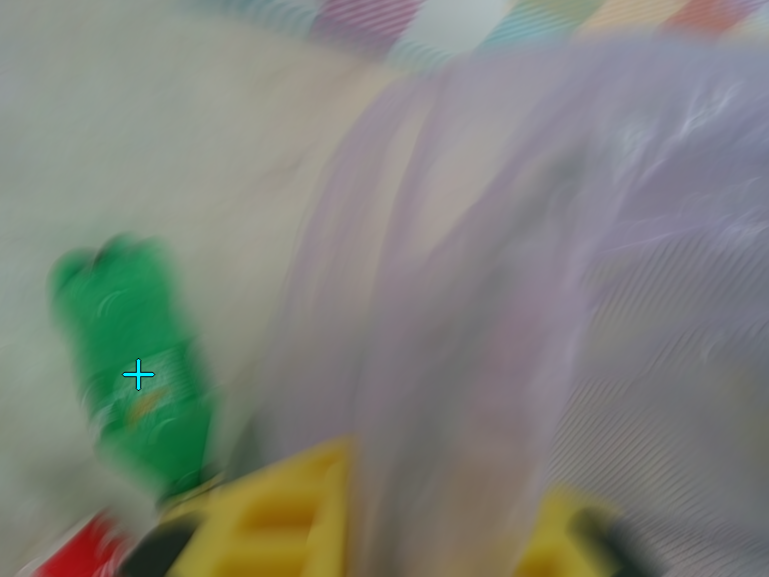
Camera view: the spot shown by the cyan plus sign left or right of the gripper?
Left.
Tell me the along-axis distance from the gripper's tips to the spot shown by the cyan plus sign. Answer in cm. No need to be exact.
13 cm.
